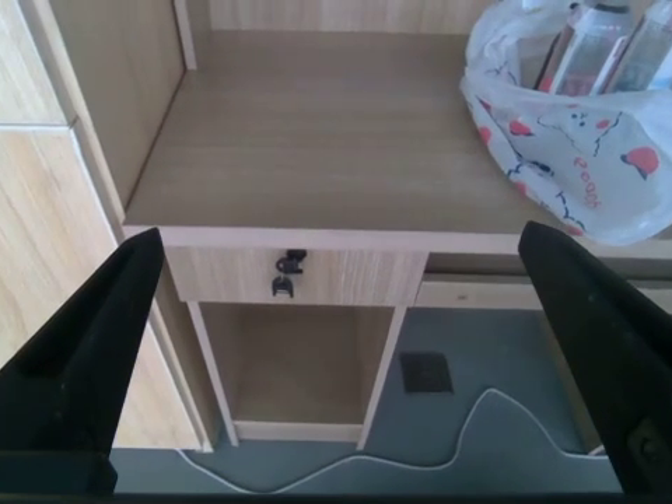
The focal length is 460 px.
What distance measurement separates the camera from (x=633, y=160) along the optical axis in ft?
1.396

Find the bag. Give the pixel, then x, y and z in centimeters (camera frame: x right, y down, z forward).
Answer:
(577, 119), at (22.6, -12.5, 45.9)

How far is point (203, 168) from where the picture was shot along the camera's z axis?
509mm

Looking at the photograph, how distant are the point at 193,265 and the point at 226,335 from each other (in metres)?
0.305

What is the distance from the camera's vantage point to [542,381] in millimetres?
1125

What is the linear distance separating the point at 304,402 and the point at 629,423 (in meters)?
0.883

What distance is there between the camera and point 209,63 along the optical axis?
66.5cm

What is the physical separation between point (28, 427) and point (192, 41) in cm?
66.0

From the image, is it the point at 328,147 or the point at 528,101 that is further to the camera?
the point at 328,147

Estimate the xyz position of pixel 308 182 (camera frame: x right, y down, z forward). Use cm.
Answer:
(-3.1, -7.5, 50.7)

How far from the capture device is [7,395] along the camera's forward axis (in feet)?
0.237

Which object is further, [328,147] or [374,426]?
[374,426]

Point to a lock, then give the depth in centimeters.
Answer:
(293, 265), 48.9 centimeters

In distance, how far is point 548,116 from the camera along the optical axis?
483 millimetres

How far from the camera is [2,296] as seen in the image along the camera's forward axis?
1.707 ft

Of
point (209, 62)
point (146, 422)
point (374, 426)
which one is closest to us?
point (209, 62)

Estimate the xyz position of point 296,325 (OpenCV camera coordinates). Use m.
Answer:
(-0.091, 0.165, 1.027)

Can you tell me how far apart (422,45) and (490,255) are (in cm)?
37.2

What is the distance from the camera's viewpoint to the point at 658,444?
0.277ft
